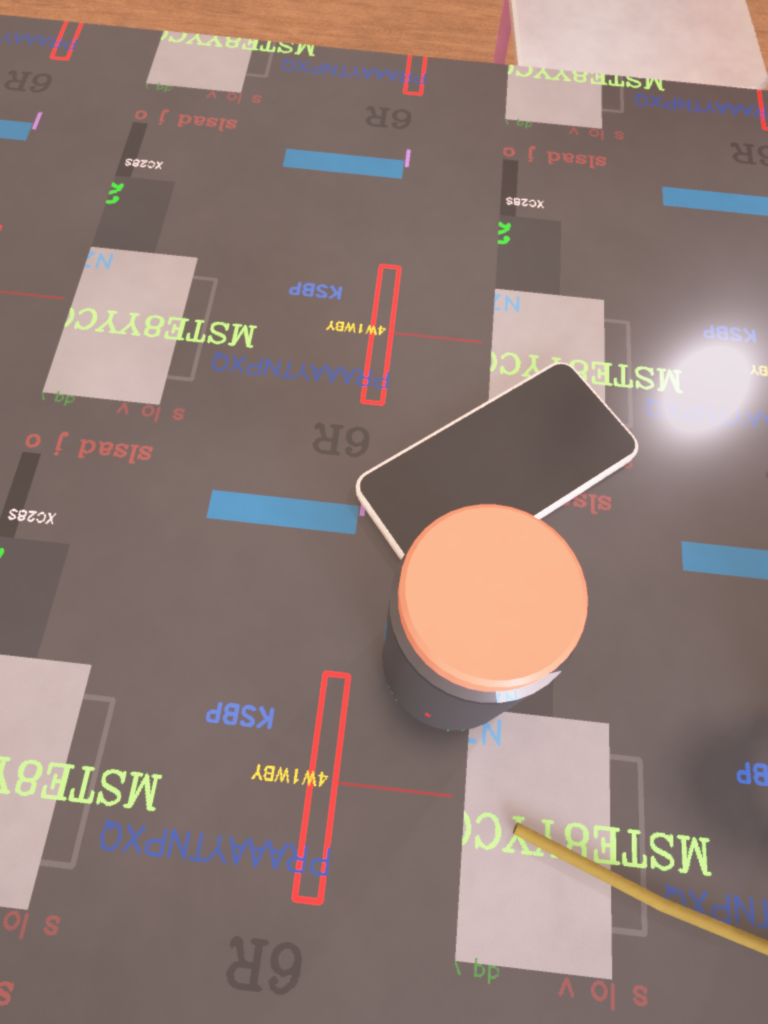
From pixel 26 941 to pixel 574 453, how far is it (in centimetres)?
37.3

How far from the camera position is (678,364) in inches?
17.91

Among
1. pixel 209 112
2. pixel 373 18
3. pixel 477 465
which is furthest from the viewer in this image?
pixel 373 18

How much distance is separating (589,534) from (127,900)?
11.90 inches

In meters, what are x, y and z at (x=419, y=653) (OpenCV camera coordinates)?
(0.013, 0.050, 0.254)

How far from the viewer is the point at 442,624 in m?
0.248

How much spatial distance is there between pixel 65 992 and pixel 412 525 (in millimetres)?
274

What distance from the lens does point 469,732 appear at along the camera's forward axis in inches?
14.43

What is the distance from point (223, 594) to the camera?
0.391 meters

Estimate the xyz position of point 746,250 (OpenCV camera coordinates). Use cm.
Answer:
(25.1, -18.1, 49.2)

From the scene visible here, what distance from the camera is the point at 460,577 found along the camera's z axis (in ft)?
0.836

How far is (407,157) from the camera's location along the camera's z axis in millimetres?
516

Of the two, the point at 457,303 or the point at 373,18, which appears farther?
the point at 373,18

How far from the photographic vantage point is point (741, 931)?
331 mm

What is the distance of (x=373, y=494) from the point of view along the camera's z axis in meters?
0.406

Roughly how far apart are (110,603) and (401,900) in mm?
213

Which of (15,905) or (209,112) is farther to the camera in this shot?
(209,112)
